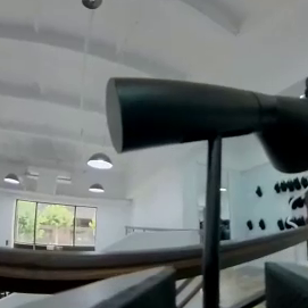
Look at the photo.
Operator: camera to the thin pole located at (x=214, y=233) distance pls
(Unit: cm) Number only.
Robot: 13.1
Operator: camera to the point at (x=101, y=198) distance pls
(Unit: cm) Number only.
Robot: 743.7
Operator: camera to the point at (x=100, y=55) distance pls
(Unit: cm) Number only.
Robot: 333.3
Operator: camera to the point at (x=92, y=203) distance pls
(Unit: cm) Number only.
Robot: 730.7
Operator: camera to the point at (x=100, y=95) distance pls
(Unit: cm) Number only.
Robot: 453.5
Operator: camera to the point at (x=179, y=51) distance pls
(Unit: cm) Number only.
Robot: 315.8
